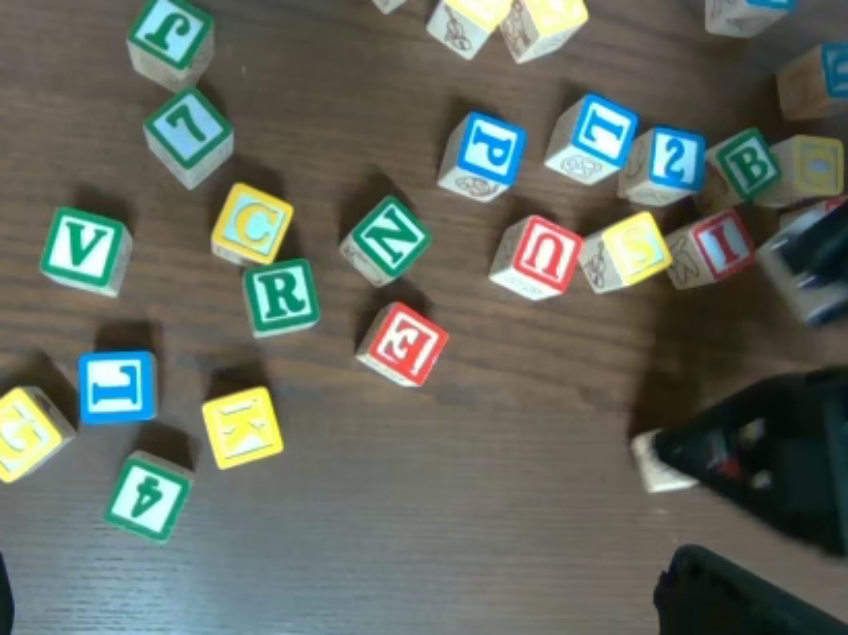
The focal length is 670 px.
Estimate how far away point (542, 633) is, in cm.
34.6
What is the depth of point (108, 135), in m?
0.327
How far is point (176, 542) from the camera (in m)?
0.321
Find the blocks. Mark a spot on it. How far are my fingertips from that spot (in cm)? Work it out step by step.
Where the fingertips would meet: pixel (322, 586), depth ~ 9.5 cm
Blocks: pixel (253, 222), depth ~ 30.5 cm
Ahead = object depth - fingertip depth = 30.5 - 9.5 = 21.0 cm
Right of the fingertips ~ -3.4 cm
Down from the fingertips ~ -9.1 cm
Distance = sqrt(ahead**2 + right**2 + down**2) = sqrt(21.0**2 + (-3.4)**2 + (-9.1)**2) = 23.1 cm
